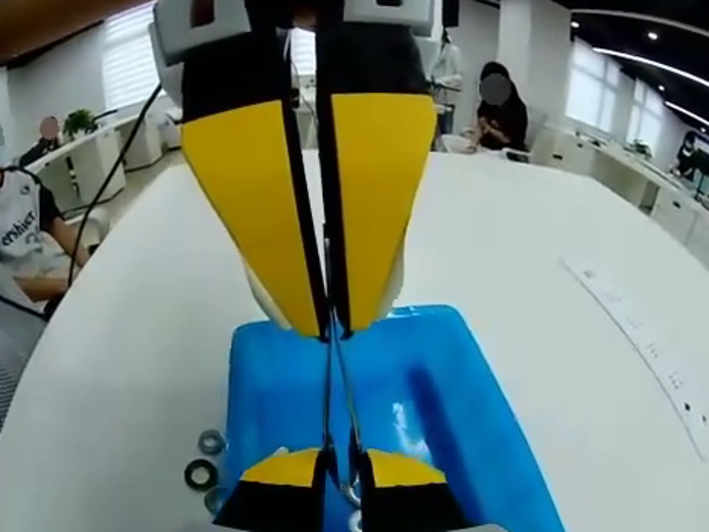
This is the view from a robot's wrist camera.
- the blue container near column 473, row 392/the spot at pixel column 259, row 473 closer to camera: The spot at pixel column 259, row 473
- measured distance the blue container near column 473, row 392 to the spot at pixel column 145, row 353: 221 mm
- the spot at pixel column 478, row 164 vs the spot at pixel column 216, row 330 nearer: The spot at pixel column 216, row 330
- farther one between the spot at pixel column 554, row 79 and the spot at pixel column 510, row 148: The spot at pixel column 554, row 79
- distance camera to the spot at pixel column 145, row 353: 195 mm
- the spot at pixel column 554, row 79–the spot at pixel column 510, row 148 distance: 2682 mm
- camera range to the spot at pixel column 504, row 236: 368 mm
